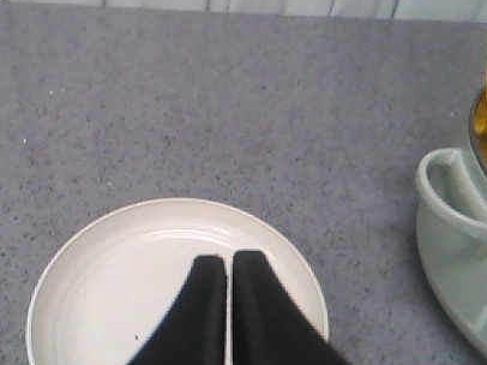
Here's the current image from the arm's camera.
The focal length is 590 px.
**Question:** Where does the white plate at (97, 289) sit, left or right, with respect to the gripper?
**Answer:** That's left.

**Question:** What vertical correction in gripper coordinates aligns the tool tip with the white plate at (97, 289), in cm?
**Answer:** Move 18.1 cm down.

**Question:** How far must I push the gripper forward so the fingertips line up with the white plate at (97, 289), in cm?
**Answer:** 25.5 cm along the approach axis.

